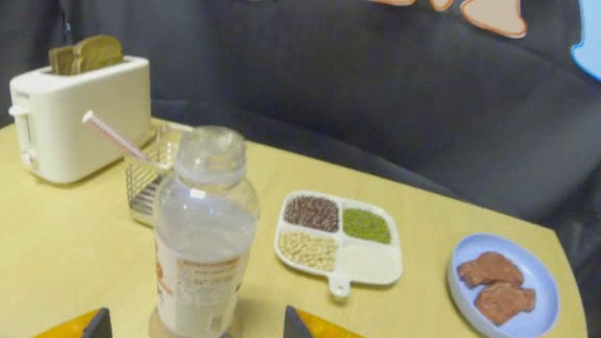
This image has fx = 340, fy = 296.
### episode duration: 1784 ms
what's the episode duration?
The episode duration is 1784 ms.

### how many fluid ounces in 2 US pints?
2 US pints is 32 US fluid ounces.

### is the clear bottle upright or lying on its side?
It's standing upright.

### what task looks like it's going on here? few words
gripper approaching or grasping a bottle

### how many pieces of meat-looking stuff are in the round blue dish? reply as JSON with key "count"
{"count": 2}

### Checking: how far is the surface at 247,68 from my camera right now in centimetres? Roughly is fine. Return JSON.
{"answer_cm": 71}

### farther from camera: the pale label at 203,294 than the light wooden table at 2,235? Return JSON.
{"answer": false}

